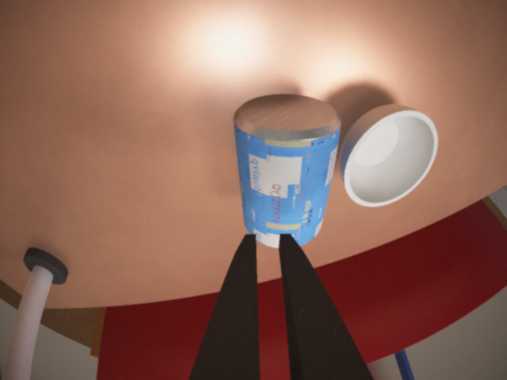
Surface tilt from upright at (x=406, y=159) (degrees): 33 deg
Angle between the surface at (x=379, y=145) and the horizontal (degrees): 0 deg
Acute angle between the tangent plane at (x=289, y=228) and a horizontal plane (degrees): 6 deg
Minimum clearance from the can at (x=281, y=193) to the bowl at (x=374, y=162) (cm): 1.2 centimetres
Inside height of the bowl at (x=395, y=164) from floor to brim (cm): 3.8 centimetres
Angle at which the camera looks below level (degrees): 49 deg
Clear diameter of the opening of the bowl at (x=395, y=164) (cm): 9.4 centimetres
